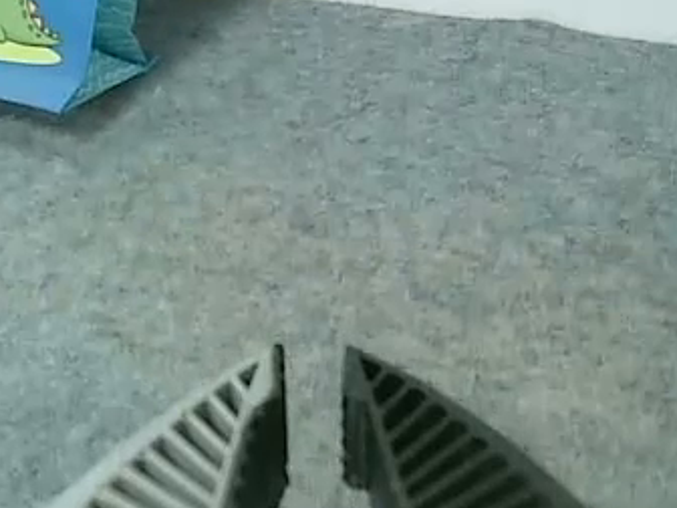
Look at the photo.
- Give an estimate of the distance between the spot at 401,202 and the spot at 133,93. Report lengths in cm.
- 17.1 centimeters
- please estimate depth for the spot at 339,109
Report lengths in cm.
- 45.9 centimeters
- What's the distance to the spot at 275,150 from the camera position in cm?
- 43.6 centimeters
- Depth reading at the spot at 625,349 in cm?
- 33.1 centimeters
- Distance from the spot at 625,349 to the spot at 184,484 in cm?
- 26.0 centimeters
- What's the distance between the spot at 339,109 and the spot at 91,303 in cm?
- 16.3 centimeters
